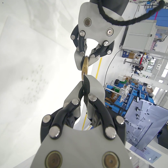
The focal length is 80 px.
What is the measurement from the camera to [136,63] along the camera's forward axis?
4281 mm

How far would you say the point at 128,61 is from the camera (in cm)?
460.2

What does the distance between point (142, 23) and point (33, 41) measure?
3479 millimetres

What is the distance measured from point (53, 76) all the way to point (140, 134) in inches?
106.40

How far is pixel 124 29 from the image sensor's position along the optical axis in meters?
2.589

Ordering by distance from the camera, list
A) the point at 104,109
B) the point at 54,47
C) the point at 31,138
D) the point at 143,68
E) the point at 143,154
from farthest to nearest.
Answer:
the point at 143,68 → the point at 143,154 → the point at 31,138 → the point at 54,47 → the point at 104,109

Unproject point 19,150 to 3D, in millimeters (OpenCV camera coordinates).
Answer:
(-297, 310, 311)

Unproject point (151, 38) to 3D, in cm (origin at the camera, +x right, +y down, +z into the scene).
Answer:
(212.5, -143.5, 223.5)

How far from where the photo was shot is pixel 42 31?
20.7 cm

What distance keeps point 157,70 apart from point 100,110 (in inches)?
317.23

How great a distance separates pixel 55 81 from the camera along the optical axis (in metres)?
0.315

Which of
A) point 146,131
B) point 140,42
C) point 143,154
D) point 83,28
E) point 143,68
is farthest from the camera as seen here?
point 143,68

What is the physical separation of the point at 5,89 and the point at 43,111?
178 mm

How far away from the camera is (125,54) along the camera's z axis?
11.140 ft

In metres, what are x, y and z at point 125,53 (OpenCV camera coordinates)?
(1.882, -1.369, 3.365)

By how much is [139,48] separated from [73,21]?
305.6 centimetres

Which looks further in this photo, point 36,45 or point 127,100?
point 127,100

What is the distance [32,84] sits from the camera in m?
0.246

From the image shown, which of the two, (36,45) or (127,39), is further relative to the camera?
(127,39)

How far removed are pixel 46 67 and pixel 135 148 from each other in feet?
14.565

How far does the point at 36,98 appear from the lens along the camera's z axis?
277mm

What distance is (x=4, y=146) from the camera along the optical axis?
0.249 metres
